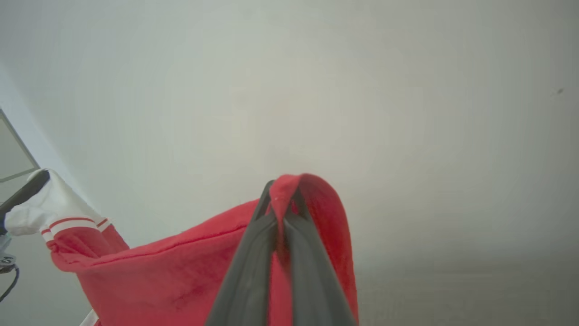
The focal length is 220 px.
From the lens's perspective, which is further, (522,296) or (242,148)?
(242,148)

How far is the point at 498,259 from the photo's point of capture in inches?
15.92

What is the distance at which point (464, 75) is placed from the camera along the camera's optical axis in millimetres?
335

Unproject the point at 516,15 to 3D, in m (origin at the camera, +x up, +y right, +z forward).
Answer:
(0.232, 0.317, 0.286)

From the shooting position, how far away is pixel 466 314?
282 mm

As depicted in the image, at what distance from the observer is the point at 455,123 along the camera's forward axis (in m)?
0.361

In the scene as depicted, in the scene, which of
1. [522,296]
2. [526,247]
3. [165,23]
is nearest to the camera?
[522,296]

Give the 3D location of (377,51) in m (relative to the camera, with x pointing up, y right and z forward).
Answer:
(0.219, 0.148, 0.371)

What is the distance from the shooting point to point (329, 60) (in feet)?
1.305

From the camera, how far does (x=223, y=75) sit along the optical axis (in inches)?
17.19

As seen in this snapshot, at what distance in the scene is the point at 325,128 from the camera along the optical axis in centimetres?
44.5

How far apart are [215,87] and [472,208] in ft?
1.792

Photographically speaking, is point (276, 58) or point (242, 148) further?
point (242, 148)

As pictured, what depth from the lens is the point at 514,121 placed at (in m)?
0.328

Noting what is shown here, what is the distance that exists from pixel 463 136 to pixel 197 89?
0.511 m

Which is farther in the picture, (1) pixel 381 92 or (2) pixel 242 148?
(2) pixel 242 148

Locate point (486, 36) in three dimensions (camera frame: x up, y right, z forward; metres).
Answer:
(0.211, 0.287, 0.308)

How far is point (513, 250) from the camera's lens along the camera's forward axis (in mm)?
388

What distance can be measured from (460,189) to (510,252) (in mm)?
157

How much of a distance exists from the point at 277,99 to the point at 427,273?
0.488 metres

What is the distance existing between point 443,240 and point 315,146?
1.051ft

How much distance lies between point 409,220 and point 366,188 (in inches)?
4.21

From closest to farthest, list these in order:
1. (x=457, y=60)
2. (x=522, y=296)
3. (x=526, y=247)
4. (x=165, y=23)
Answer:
1. (x=522, y=296)
2. (x=457, y=60)
3. (x=526, y=247)
4. (x=165, y=23)
